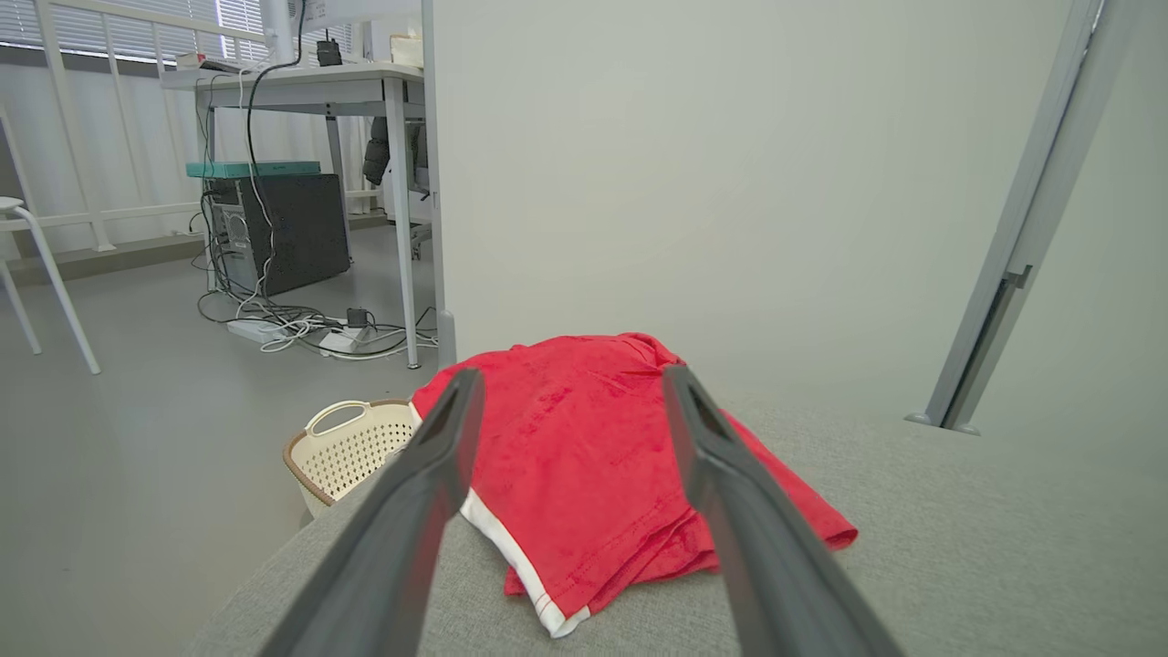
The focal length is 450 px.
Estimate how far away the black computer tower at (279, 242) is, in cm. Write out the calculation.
Real span ~ 48.6 cm
Opposite edges: (272, 175), (284, 290)
Span in the image = sqrt((284 - 272)**2 + (290 - 175)**2) = 116 px
Depth = focal length * real span / span in the image = 450 * 48.6 / 116 = 188.5 cm
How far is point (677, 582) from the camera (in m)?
0.26
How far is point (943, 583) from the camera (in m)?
0.26
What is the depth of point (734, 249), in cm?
77.2
